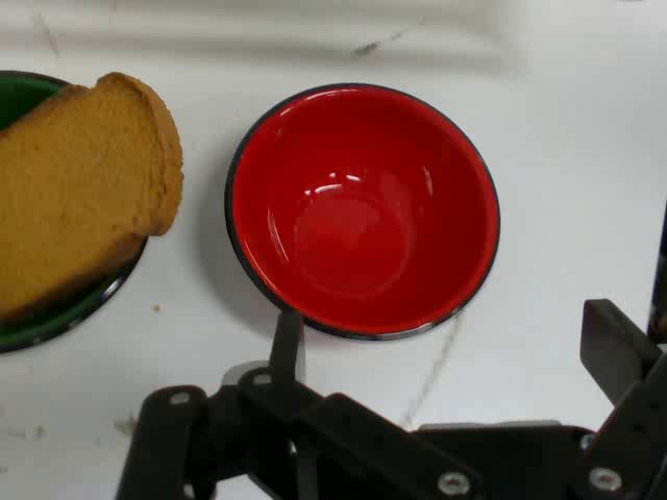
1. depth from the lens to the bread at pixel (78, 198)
0.310 m
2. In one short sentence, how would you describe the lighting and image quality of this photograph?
The scene is brightly lit, and the image is slightly soft but clear enough to make out the objects.
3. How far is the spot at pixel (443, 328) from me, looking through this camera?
0.369 m
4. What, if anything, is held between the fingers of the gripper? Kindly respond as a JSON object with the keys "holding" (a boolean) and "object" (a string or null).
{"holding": false, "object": null}
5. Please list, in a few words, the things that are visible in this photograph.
Red bowl, green bowl, bread slice, black gripper, white surface
